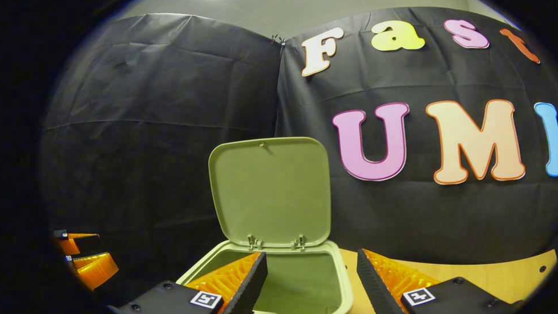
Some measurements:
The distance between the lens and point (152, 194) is 749 millimeters.
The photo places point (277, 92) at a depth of 1066 millimeters.
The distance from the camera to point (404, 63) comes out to 514 millimeters.
